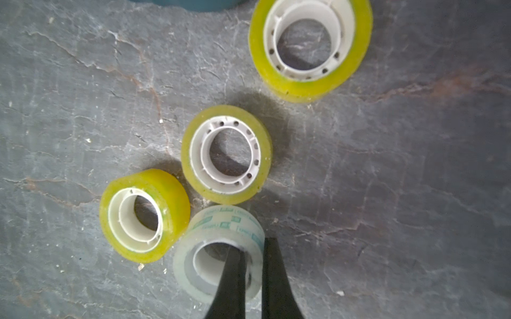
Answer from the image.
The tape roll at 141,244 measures 5.2 centimetres across.
